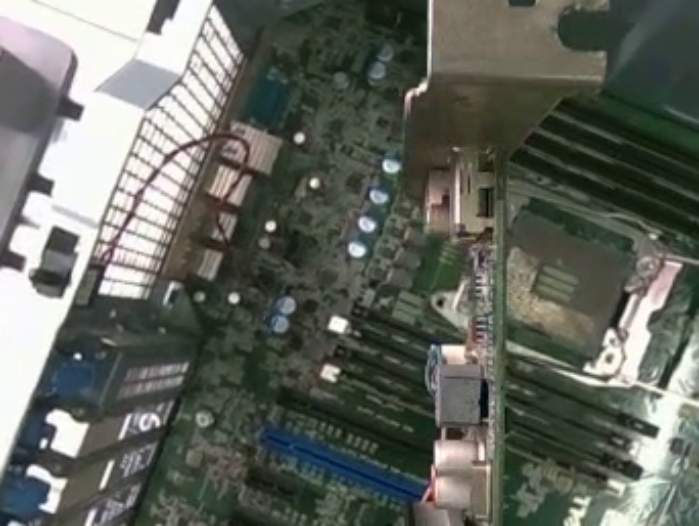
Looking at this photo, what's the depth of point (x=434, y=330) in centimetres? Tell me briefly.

Estimated at 37.2cm.

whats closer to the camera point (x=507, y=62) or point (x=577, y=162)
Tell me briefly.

That would be point (x=507, y=62).

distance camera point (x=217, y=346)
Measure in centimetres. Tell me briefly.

Roughly 38.0cm from the viewpoint.

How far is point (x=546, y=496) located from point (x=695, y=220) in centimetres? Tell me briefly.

Estimated: 14.6cm.

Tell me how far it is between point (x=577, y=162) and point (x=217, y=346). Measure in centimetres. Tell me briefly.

Looks like 18.8cm.

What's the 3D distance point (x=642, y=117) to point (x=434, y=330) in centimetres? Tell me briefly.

~13.8cm

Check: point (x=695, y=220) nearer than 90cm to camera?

yes

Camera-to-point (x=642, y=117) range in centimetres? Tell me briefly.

Point (x=642, y=117) sits about 37.3cm away.

